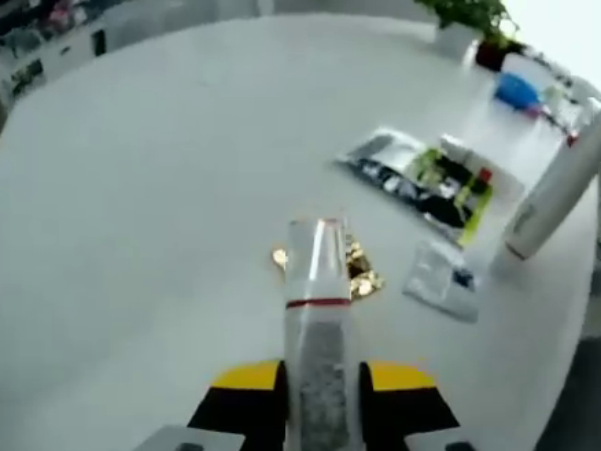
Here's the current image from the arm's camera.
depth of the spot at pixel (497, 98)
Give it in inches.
21.0 inches.

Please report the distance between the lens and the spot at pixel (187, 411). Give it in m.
0.137 meters.

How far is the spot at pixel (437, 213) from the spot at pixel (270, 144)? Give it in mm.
184 millimeters.

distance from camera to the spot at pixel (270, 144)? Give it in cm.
30.6 centimeters.

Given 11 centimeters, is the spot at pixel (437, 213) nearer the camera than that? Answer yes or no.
No.

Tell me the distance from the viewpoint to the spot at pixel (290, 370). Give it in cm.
9.9 centimeters.

